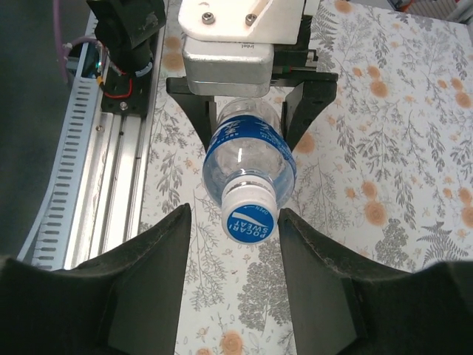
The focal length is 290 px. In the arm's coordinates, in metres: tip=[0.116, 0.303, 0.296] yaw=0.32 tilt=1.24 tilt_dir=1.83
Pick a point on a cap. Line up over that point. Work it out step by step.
Cap: pixel (250, 218)
Spot straight below the gripper: (234, 213)
Gap right in the image ≈ 0.008 m
Gap up in the image ≈ -0.002 m
Image right, in the arm's axes = (cos(yaw), sin(yaw)) = (cos(0.32), sin(0.32)) = (0.949, 0.315)
Image up, in the arm's axes = (-sin(yaw), cos(yaw)) = (-0.315, 0.949)
Move = gap right × image right + gap up × image up = 0.008 × (0.949, 0.315) + (-0.002) × (-0.315, 0.949) = (0.008, 0.001) m
Goal = tip + move = (0.116, 0.303) + (0.008, 0.001) = (0.124, 0.304) m
Length of the move = √(0.008² + 0.001²) = 0.008 m
Lined up before moving (within 0.02 m)? 0.008 < 0.02, so yes
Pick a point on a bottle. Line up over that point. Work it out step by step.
Bottle: pixel (250, 151)
Spot straight below the gripper: (234, 213)
Gap right in the image ≈ 0.011 m
Gap up in the image ≈ 0.042 m
Image right, in the arm's axes = (cos(yaw), sin(yaw)) = (cos(0.32), sin(0.32)) = (0.949, 0.315)
Image up, in the arm's axes = (-sin(yaw), cos(yaw)) = (-0.315, 0.949)
Move = gap right × image right + gap up × image up = 0.011 × (0.949, 0.315) + 0.042 × (-0.315, 0.949) = (-0.003, 0.043) m
Goal = tip + move = (0.116, 0.303) + (-0.003, 0.043) = (0.113, 0.346) m
Length of the move = √((-0.003)² + 0.043²) = 0.043 m
Lined up before moving (within 0.02 m)? 0.043 ≥ 0.02, so no
